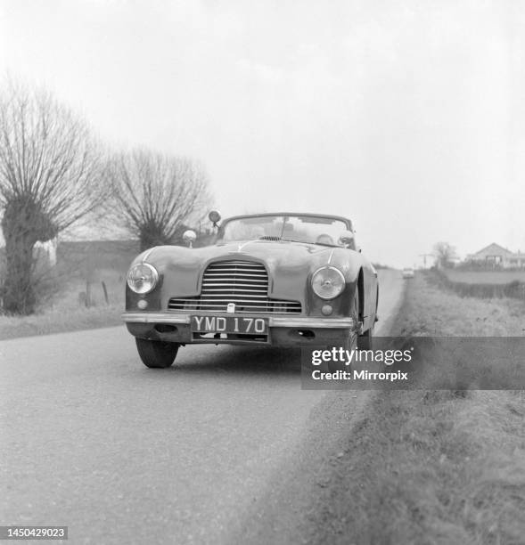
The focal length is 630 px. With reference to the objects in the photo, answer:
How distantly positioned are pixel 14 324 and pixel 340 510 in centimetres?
1053

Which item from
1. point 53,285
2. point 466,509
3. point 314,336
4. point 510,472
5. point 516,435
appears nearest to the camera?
point 466,509

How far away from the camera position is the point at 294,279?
5.20 m

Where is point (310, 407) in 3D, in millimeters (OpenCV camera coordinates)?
(328, 919, 4312)

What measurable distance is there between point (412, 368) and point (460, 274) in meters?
34.1

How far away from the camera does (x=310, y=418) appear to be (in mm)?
3982

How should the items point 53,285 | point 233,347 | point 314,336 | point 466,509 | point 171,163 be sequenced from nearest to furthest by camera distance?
point 466,509 → point 314,336 → point 233,347 → point 53,285 → point 171,163

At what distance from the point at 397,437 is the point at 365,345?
3.64 metres

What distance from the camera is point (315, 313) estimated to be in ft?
16.7

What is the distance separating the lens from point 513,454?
9.59 ft

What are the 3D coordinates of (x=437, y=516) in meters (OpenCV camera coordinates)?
(0.58, 0.81, 2.10)

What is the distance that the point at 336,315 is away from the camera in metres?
5.08

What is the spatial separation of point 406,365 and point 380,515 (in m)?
3.78

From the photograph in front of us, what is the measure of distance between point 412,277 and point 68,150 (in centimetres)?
5064

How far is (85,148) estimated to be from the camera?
1969cm

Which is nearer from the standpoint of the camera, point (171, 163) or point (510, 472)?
point (510, 472)

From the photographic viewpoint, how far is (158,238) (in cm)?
3431

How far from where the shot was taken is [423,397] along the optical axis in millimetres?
4211

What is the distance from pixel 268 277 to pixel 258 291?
5.7 inches

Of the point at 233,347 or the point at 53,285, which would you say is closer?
the point at 233,347

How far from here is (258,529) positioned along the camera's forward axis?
220 centimetres

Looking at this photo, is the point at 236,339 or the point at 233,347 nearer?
the point at 236,339

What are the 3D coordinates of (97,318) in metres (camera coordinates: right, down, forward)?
(-3.49, 0.97, 13.42)
